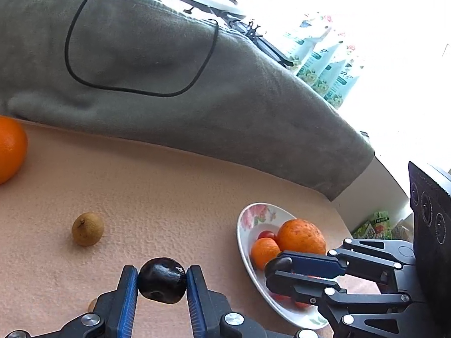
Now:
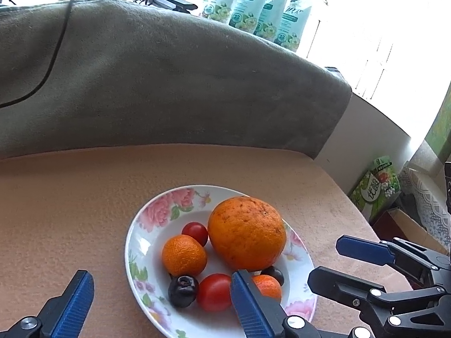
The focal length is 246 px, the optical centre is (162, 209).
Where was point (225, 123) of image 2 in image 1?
[283, 160]
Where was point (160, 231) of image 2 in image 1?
[249, 232]
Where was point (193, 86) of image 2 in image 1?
[276, 128]
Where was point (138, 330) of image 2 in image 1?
[236, 302]
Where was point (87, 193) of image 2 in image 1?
[187, 189]
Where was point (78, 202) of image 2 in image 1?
[182, 195]
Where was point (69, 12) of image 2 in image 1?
[216, 38]
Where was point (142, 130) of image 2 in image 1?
[231, 150]
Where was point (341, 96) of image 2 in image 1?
[366, 157]
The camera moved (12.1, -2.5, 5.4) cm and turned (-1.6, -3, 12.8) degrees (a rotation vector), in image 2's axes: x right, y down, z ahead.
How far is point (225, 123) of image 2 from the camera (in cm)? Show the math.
Same point in image 1: (283, 160)
Lens distortion: too large to triangulate
Estimated depth ≈ 32.8 cm
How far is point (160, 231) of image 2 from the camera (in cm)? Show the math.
Same point in image 1: (249, 232)
Lens distortion: too large to triangulate
Estimated depth ≈ 21.8 cm
